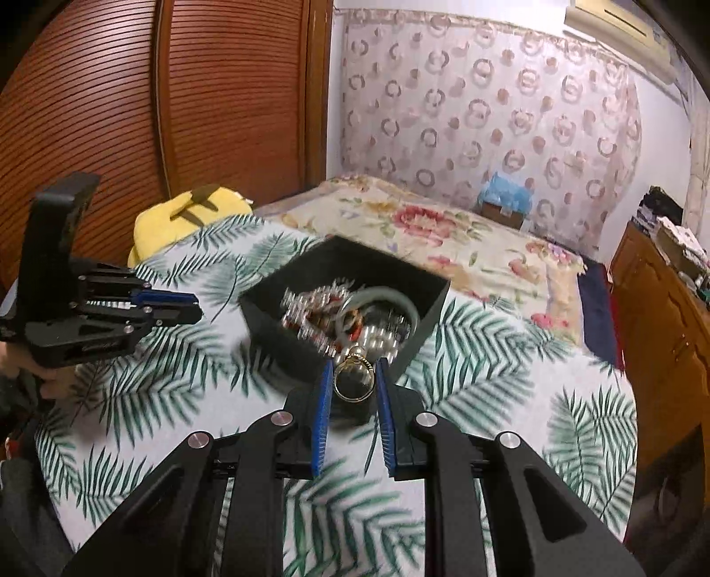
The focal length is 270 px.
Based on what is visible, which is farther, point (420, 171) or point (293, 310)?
point (420, 171)

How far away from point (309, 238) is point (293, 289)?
0.481 ft

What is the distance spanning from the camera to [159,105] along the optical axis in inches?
20.62

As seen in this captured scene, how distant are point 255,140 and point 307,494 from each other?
118.7 cm

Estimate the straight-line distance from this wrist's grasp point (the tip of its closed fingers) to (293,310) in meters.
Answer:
0.089

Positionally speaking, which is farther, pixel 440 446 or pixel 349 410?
pixel 349 410

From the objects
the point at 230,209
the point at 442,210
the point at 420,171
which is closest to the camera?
the point at 230,209

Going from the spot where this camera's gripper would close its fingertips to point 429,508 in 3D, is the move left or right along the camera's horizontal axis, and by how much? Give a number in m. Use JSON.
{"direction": "right", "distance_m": 0.017}

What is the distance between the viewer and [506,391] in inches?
8.02

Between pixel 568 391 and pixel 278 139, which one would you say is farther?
pixel 278 139

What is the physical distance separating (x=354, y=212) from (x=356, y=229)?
0.491 ft

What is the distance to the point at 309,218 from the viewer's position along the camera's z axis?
1006 millimetres

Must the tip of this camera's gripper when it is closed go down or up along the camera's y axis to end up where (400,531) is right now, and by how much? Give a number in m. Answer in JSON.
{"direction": "down", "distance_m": 0.111}

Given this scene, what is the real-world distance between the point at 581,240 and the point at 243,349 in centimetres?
215.7

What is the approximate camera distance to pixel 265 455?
6.1 centimetres

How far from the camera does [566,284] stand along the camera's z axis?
0.834m

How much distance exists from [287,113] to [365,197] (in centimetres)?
55.7

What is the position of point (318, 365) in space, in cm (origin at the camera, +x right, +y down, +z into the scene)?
(-2.2, 4.3, 17.3)

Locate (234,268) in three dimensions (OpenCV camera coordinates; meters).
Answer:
(-0.154, -0.040, 0.328)

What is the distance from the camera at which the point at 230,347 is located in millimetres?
234

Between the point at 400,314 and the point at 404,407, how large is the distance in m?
0.176

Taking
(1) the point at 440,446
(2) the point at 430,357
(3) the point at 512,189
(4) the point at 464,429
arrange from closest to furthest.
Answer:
1. (1) the point at 440,446
2. (4) the point at 464,429
3. (2) the point at 430,357
4. (3) the point at 512,189

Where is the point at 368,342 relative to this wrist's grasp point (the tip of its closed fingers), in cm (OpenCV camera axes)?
(1.0, -0.4, 7.4)

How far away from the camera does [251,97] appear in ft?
2.683

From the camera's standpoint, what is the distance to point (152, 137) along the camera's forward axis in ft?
1.947

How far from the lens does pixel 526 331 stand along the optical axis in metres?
0.252

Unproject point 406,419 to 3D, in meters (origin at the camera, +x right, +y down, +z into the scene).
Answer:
(0.017, 0.039, 0.081)
